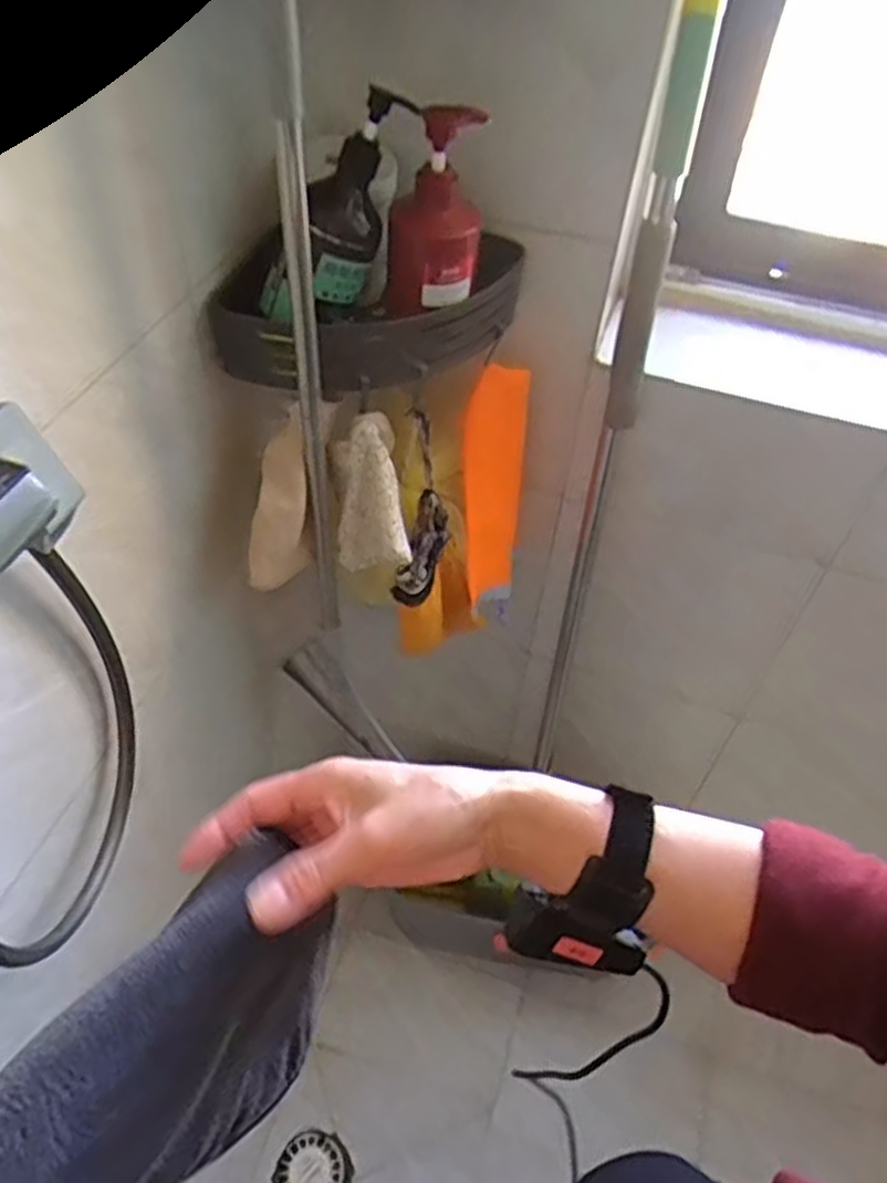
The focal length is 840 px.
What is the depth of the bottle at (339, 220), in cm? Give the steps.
Edges: (380, 87), (288, 326)
True size ≈ 20.4 cm
Size in the image = √((380 − 288)² + (326 − 87)²) = 256 px
Distance = focal length × true size / size in the image = 840 × 20.4 / 256 = 66.9 cm
